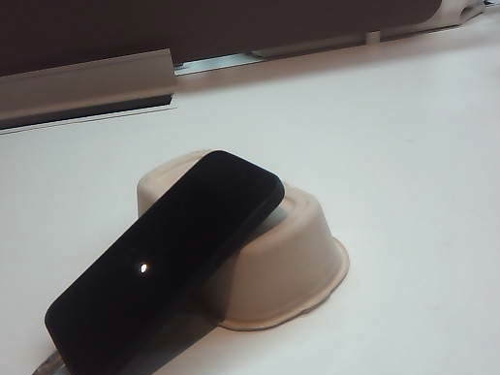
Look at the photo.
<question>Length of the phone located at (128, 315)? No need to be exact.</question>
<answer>Around 16 cm long.</answer>
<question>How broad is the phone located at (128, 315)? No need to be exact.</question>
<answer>Around 8 cm across.</answer>
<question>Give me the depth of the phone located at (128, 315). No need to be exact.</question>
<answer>Estimated at 25 cm.</answer>
